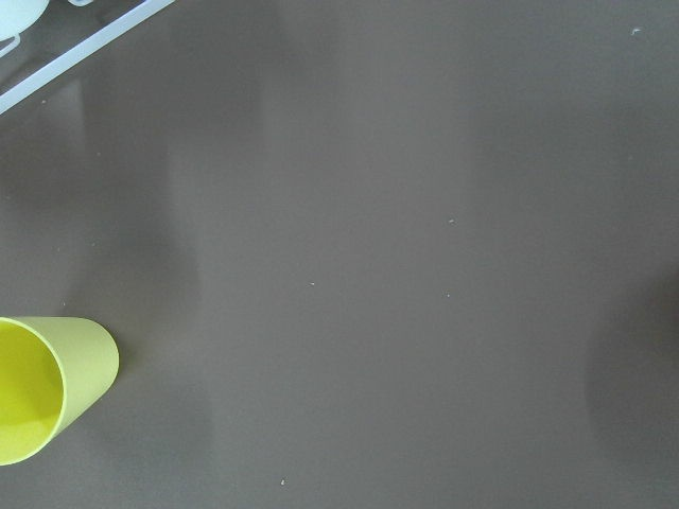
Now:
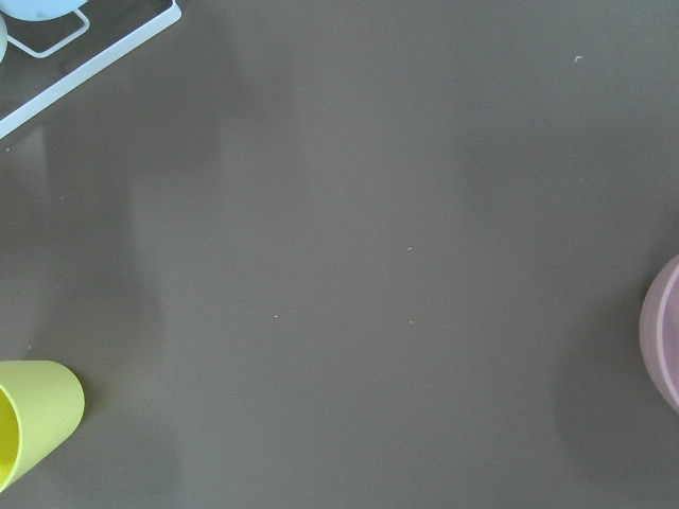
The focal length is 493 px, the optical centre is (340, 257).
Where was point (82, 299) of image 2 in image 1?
[117, 258]
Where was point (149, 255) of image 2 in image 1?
[186, 216]
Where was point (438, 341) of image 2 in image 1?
[476, 316]
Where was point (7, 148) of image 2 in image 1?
[43, 101]
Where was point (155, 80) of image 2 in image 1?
[197, 35]
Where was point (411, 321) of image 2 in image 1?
[449, 295]
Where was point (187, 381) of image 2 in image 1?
[221, 344]
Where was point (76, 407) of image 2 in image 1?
[112, 366]
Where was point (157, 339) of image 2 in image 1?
[192, 301]
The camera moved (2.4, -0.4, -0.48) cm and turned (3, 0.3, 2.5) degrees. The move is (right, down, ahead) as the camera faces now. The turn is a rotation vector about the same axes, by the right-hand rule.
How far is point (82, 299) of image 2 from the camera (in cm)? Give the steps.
Match in image 1: (117, 258)
Lens distortion: small
Without the rotation = (117, 258) rotated by (-3, -0.3, -2.5) degrees = (114, 294)
Shift in x = 114 - 82 = 32 px
Pixels from centre = 114 - 340 = -226 px
Depth = (focal length * move right - pixels from centre * move ahead) / shift = (493 * 2.4 - (-226) * (-0.48)) / 32 = (1183.2 - 108.48) / 32 = 1074.72 / 32 = 33.6 cm
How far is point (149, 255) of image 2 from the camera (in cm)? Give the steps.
Match in image 1: (186, 216)
Lens distortion: small
Without the rotation = (186, 216) rotated by (-3, -0.3, -2.5) degrees = (182, 249)
Shift in x = 182 - 149 = 33 px
Pixels from centre = 182 - 340 = -158 px
Depth = (focal length * move right - pixels from centre * move ahead) / shift = (493 * 2.4 - (-158) * (-0.48)) / 33 = (1183.2 - 75.84) / 33 = 1107.36 / 33 = 33.6 cm
